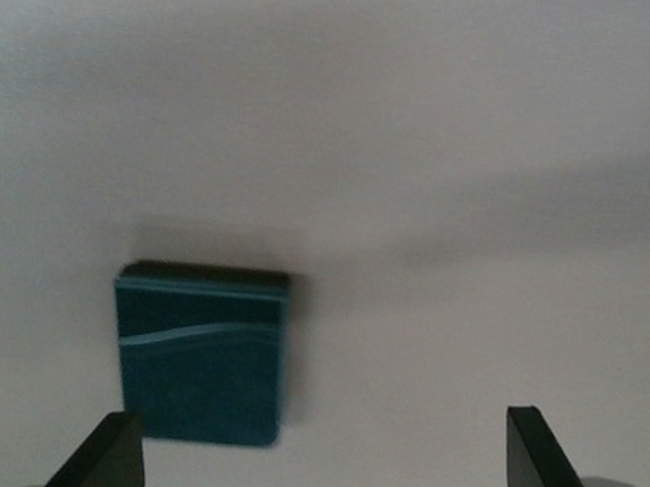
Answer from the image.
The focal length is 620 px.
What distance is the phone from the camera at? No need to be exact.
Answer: 26 centimetres.
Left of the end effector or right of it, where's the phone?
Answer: Left.
